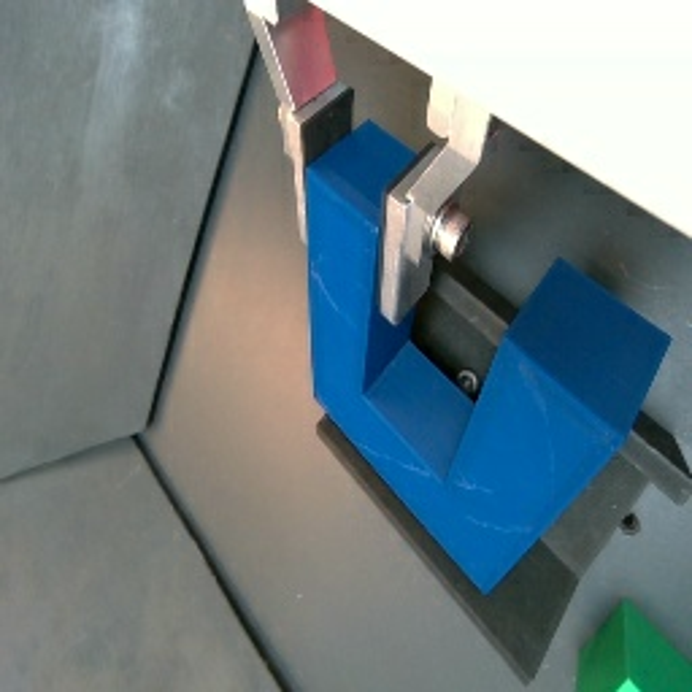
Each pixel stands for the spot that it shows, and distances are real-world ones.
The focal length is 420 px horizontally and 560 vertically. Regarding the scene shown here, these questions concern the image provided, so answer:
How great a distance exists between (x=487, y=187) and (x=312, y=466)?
154 mm

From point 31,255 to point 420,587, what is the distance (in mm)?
298

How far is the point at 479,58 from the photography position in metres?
0.072

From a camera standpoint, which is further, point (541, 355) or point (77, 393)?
point (77, 393)

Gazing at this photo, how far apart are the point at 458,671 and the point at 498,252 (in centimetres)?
16.0

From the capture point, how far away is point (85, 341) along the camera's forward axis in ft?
1.018

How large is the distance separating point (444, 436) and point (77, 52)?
26.7cm

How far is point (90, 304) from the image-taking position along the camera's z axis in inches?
11.87

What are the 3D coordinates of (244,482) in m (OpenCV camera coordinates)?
(-0.065, 0.071, 0.293)

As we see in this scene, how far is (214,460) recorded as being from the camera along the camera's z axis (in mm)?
309

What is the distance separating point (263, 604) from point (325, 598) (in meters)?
0.055

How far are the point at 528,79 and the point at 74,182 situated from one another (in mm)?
293

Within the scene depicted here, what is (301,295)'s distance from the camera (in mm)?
257

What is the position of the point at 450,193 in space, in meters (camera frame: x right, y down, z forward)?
(0.028, -0.029, 0.107)

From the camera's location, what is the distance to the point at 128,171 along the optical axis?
27.4 centimetres

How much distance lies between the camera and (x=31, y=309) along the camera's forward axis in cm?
29.8

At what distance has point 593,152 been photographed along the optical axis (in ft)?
0.215

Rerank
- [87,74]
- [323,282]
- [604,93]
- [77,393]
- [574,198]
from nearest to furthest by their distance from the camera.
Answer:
[604,93] → [323,282] → [574,198] → [87,74] → [77,393]

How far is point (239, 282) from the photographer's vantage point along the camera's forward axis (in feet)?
0.936

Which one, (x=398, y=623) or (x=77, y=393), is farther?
(x=77, y=393)

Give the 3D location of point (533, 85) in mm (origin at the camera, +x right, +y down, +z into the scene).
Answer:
(32, -32, 68)

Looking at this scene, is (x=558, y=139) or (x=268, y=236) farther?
(x=268, y=236)

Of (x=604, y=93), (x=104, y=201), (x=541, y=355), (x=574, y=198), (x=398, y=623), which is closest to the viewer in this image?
(x=604, y=93)
